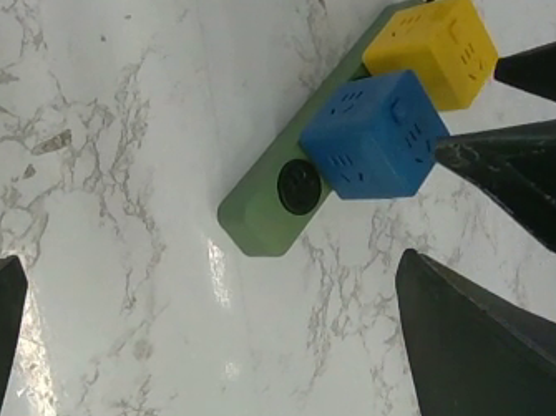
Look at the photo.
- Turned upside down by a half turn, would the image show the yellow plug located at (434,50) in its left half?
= yes
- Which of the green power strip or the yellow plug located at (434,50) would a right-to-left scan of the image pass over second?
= the green power strip
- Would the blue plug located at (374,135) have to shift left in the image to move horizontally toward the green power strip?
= yes
